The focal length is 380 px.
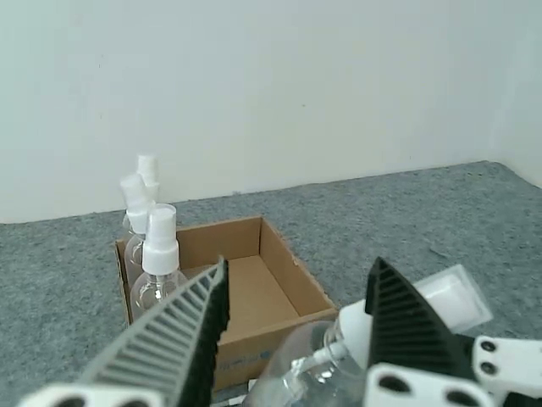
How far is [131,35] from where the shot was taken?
18.32 inches

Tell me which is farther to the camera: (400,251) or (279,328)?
(400,251)

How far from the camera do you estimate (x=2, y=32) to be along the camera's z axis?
1.360 feet

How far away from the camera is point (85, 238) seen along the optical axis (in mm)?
507

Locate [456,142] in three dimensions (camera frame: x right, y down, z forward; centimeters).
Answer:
(36.8, -12.8, 75.3)

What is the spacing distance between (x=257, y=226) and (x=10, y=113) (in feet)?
1.083

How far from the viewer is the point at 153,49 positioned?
0.484 metres

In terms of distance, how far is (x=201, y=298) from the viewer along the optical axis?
10.1cm

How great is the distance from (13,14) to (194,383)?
0.487 m

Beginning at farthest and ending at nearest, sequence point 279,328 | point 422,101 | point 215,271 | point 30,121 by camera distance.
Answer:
point 422,101 → point 30,121 → point 279,328 → point 215,271

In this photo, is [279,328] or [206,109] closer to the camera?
[279,328]

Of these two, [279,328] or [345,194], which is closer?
[279,328]

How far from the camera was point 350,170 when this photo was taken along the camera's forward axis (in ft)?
2.291

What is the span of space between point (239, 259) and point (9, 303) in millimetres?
259

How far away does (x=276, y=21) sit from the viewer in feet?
1.696

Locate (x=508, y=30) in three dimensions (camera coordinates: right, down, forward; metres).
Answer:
(0.400, -0.298, 0.638)

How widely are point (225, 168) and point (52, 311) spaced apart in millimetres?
314

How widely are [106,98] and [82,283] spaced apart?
235mm

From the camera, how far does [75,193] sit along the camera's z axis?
1.833 feet

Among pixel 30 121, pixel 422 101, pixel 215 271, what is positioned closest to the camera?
pixel 215 271

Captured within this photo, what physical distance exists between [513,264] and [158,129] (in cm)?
52.1

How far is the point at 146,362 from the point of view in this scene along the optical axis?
0.081 meters

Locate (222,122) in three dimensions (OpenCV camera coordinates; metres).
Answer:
(-0.072, -0.128, 0.571)
